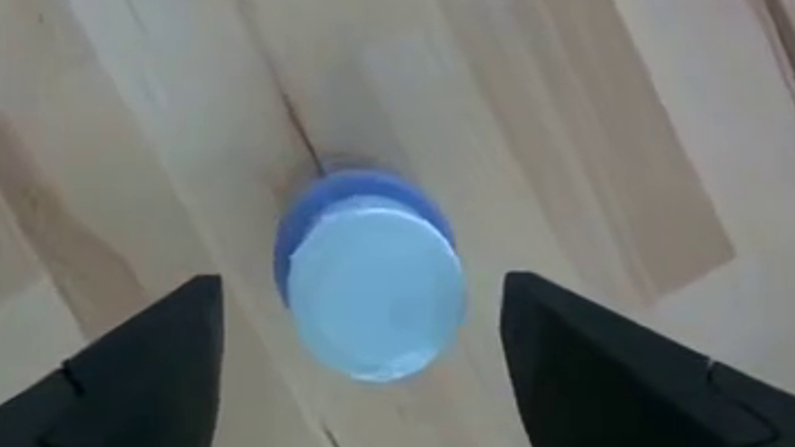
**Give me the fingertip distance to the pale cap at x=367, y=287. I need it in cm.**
About 0.4 centimetres from the pale cap at x=367, y=287.

